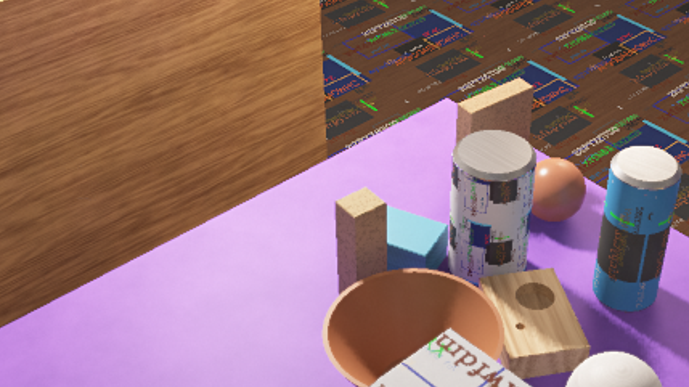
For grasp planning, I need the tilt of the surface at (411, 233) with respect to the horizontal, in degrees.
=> 0°
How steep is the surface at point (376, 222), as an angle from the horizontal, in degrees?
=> 90°
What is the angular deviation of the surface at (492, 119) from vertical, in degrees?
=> 0°
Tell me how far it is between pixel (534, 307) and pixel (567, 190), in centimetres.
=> 12.2 cm
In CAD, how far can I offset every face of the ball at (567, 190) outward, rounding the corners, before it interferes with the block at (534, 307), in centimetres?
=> 7.0 cm
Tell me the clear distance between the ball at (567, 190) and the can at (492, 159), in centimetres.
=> 3.3 cm
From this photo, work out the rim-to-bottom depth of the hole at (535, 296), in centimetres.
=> 1.2 cm
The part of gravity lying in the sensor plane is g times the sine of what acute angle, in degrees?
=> 52°
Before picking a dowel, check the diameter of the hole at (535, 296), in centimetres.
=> 3.1 cm
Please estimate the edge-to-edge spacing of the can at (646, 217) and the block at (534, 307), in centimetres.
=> 3.2 cm
